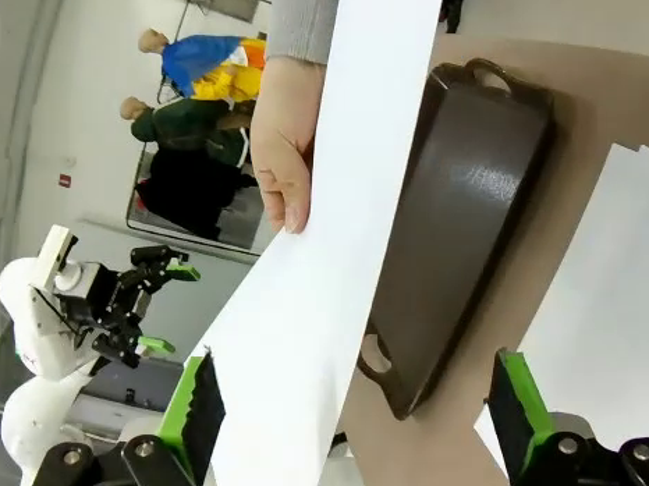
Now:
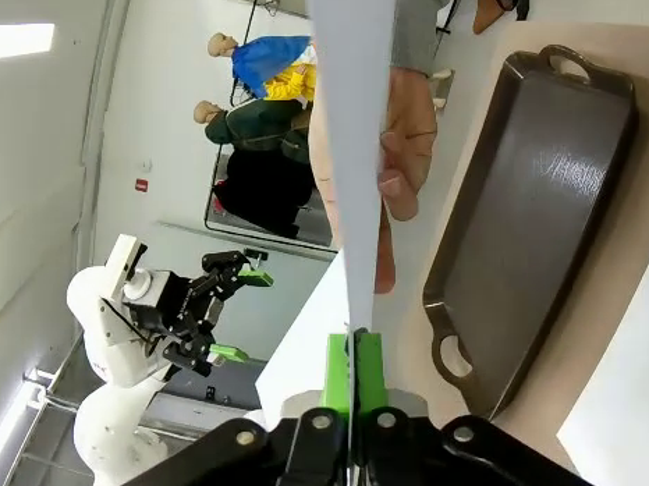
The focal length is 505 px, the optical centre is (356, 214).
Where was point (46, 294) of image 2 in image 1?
out of view
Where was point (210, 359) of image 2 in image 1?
[138, 351]
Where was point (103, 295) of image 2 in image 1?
[36, 285]
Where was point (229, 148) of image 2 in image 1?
[153, 146]
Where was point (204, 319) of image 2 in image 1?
[132, 312]
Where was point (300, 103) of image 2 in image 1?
[227, 104]
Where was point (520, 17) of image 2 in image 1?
[450, 29]
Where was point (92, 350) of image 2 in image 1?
[22, 341]
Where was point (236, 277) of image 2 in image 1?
[164, 271]
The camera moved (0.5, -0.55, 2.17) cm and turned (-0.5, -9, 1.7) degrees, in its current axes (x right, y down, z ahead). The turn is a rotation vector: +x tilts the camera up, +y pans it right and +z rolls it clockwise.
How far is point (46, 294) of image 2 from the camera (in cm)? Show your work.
In image 1: out of view, so can't triangulate
Depth ≈ 339.3 cm
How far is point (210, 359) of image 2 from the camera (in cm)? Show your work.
In image 1: (138, 351)
Lens distortion: too large to triangulate
Depth ≈ 51.7 cm
